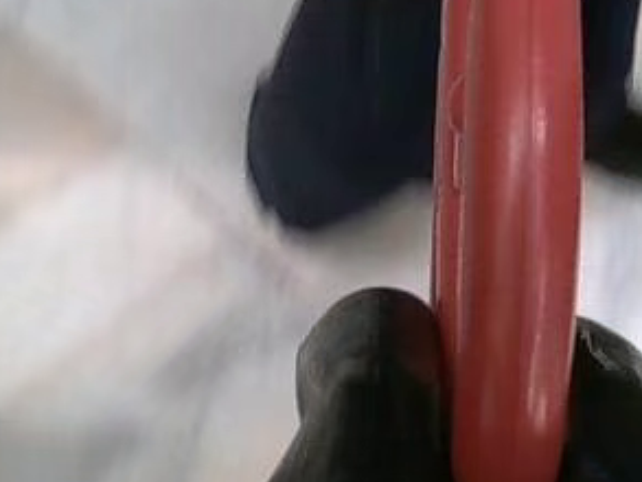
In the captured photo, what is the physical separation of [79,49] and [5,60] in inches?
2.60

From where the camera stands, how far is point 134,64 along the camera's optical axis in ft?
2.476

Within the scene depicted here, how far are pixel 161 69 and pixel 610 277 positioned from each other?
413 mm

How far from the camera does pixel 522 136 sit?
0.198 feet

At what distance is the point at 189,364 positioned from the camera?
729mm

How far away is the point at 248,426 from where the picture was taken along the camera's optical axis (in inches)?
28.45

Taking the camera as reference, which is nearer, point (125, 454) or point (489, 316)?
point (489, 316)

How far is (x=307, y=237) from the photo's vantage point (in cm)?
72.8

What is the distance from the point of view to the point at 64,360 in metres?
0.736

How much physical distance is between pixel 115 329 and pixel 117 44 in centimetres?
23.8

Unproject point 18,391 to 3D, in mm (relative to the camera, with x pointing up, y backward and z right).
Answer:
(-123, -737, -244)

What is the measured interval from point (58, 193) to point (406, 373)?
71.8cm

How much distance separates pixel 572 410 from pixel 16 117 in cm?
75.8

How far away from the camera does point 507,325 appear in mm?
60

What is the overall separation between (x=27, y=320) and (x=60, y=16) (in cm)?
25.8

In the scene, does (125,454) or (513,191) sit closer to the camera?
(513,191)

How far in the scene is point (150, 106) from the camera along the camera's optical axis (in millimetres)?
750

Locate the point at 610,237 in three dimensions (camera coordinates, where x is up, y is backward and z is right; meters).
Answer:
(0.002, -0.730, 0.245)

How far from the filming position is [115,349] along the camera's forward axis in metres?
0.734

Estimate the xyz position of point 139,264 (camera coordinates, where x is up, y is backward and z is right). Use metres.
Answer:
(-0.020, -0.739, -0.147)
